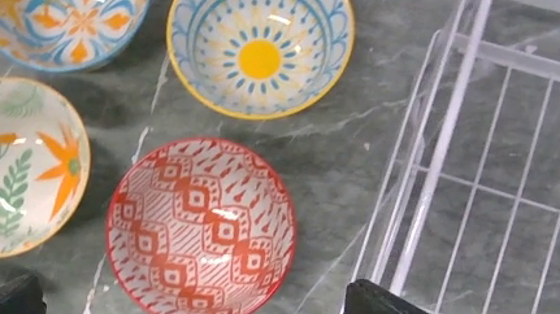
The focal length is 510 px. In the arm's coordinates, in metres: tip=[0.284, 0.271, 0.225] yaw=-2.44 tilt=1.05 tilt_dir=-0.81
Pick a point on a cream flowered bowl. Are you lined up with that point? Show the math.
Cream flowered bowl: pixel (1, 158)
Going straight down, the gripper lands at: (236, 299)
Error right in the picture ≈ -0.175 m
Error up in the picture ≈ 0.103 m
Picture right, in the arm's axes = (cos(yaw), sin(yaw)) = (cos(-2.44), sin(-2.44)) = (-0.764, -0.645)
Picture up, in the arm's axes = (-sin(yaw), cos(yaw)) = (0.645, -0.764)
Move = error right × picture right + error up × picture up = -0.175 × (-0.764, -0.645) + 0.103 × (0.645, -0.764) = (0.200, 0.034) m
Goal = tip + move = (0.284, 0.271) + (0.200, 0.034) = (0.484, 0.305) m
Distance to move = √(0.200² + 0.034²) = 0.203 m
Lined up (within 0.02 m)? 0.203 ≥ 0.02, so no
